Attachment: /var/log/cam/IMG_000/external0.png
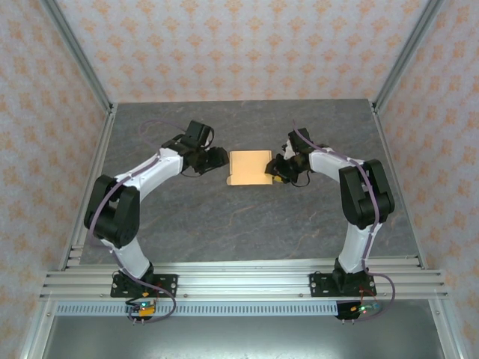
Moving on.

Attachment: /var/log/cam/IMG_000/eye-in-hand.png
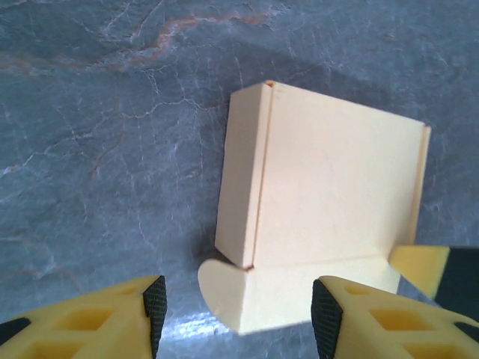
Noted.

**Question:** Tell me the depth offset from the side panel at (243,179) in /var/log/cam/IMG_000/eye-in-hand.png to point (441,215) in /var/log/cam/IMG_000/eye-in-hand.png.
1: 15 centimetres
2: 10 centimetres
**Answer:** 1

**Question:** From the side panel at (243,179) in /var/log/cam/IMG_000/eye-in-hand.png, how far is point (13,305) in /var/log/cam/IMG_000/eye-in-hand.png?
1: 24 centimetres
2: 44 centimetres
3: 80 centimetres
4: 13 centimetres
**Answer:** 4

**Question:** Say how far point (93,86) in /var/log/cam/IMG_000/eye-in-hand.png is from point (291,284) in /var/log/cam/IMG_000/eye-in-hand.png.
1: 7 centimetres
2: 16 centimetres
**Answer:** 2

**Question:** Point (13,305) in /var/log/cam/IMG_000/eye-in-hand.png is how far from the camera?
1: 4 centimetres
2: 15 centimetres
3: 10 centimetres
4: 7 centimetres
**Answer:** 2

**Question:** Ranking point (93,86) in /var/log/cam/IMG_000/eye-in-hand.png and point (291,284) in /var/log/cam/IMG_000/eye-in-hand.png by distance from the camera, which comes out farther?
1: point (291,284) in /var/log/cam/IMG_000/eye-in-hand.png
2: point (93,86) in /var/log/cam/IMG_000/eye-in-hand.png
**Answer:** 1

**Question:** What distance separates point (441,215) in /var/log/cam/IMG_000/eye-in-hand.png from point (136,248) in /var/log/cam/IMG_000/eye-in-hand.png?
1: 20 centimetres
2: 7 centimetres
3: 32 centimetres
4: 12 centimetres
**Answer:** 3

